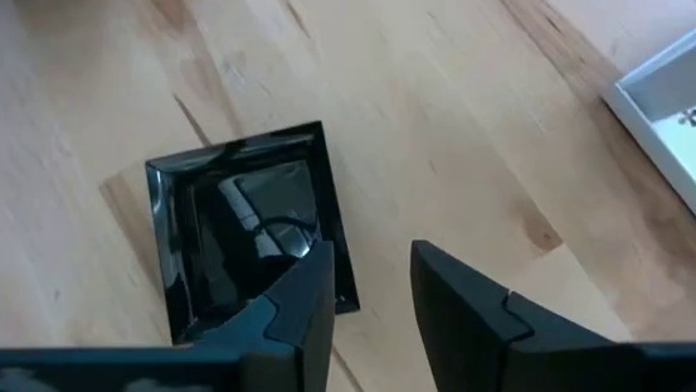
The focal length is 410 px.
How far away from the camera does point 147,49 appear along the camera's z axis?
0.159 metres

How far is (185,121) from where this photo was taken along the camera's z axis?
0.507 ft

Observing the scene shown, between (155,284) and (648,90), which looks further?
(155,284)

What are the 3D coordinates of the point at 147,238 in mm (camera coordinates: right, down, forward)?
(-74, 16, 151)

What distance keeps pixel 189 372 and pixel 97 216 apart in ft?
0.477

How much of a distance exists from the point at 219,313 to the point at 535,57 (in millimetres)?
143

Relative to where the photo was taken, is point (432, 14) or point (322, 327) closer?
point (322, 327)

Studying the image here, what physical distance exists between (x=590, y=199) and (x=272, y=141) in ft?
0.359

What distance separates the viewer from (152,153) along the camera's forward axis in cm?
15.5

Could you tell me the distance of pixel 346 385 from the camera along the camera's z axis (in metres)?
0.141

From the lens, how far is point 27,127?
6.29 inches

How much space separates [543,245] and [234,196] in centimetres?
10.9

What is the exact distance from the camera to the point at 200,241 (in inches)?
5.77

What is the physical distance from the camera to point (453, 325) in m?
0.077

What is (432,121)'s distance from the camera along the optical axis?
147mm

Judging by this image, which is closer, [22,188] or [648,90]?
[648,90]

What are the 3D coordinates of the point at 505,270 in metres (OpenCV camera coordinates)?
(0.053, 0.025, 0.140)
